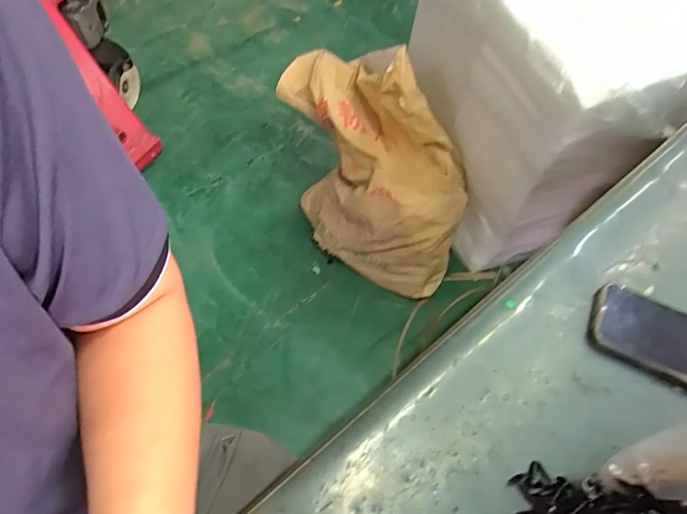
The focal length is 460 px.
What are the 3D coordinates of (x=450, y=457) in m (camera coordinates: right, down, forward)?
(0.084, 0.160, 0.369)

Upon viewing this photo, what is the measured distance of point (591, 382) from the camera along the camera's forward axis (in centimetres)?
41.4

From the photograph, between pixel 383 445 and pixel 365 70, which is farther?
pixel 365 70

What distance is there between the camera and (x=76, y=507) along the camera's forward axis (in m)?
0.290

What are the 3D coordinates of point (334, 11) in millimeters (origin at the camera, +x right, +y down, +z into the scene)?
(-48, -1161, 2172)

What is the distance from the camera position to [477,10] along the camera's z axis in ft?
3.021

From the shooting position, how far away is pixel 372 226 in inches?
46.13

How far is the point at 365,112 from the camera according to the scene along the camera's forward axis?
124.5cm

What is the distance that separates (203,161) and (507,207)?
3.191 feet

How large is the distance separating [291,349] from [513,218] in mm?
661

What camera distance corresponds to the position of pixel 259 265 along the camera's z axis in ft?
4.355

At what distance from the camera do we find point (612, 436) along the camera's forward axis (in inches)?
15.20

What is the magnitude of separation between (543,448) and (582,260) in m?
0.191

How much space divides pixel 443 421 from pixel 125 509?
244 mm

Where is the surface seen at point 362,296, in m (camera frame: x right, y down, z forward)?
(0.052, 0.113, 1.310)

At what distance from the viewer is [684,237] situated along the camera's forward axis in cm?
50.2

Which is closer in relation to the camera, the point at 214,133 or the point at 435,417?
the point at 435,417

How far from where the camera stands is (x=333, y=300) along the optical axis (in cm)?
131.4

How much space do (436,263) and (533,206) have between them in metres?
0.277

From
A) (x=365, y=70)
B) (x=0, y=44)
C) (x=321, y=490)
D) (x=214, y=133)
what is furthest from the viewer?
(x=214, y=133)

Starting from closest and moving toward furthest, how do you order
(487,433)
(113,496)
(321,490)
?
(113,496) → (321,490) → (487,433)

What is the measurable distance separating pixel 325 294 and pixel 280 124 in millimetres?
713

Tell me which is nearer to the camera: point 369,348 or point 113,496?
point 113,496
